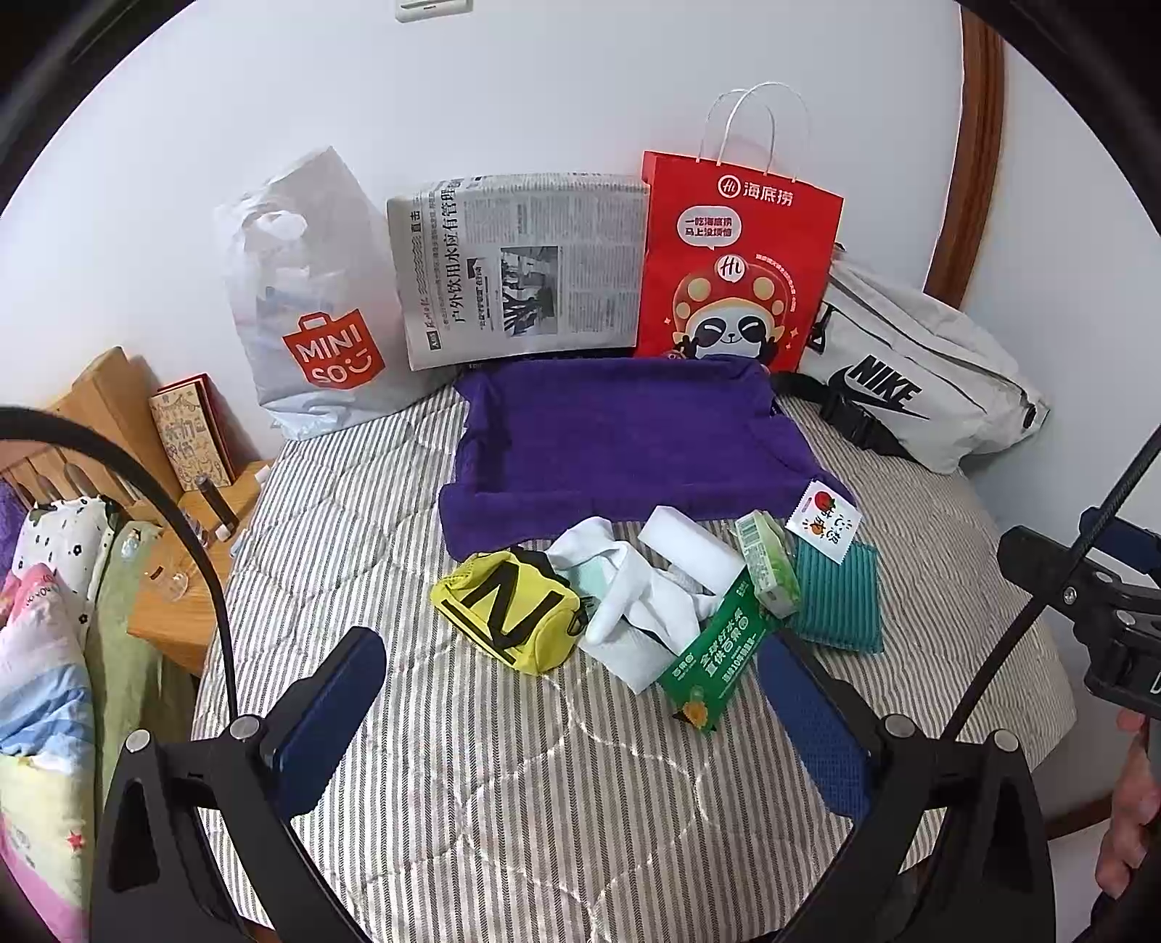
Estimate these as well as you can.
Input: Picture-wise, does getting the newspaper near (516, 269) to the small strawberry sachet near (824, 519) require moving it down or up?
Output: Down.
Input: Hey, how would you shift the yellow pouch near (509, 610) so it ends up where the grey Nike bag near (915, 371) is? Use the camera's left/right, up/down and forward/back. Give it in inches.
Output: 18.2 inches right, then 9.4 inches up, then 3.7 inches forward.
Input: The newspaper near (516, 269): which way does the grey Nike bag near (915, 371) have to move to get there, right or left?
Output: Left.
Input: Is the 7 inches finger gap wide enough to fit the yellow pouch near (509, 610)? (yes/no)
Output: Yes.
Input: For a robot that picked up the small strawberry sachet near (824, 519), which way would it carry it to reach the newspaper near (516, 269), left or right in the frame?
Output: Left.
